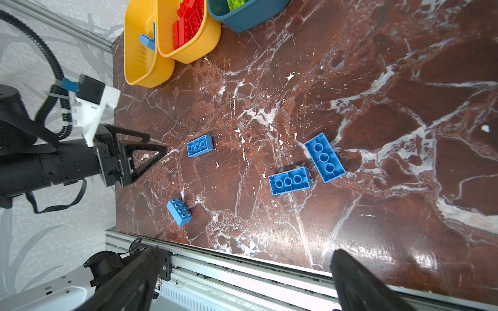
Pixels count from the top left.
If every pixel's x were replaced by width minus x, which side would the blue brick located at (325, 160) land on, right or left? Left.
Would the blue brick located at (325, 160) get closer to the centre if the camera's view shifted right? Yes.
